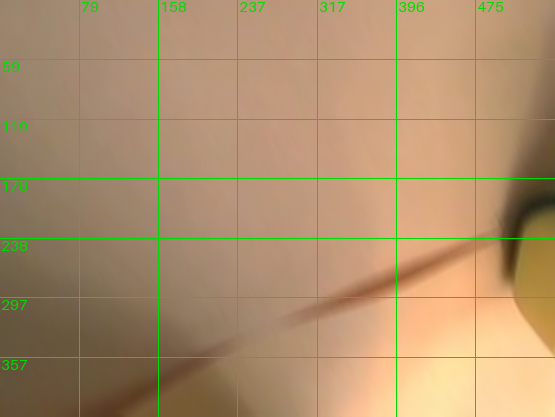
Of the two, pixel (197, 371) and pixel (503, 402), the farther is pixel (503, 402).
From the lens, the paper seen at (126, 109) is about 6.2 centimetres away.
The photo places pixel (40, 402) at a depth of 6.5 centimetres.
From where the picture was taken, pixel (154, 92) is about 6.3 centimetres away.
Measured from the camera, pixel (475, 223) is 9.2 centimetres away.
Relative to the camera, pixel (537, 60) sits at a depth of 9.0 centimetres.
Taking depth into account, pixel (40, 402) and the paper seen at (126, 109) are 2.7 centimetres apart.
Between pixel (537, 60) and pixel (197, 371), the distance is 5.5 centimetres.
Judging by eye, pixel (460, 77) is 8.3 centimetres from the camera.
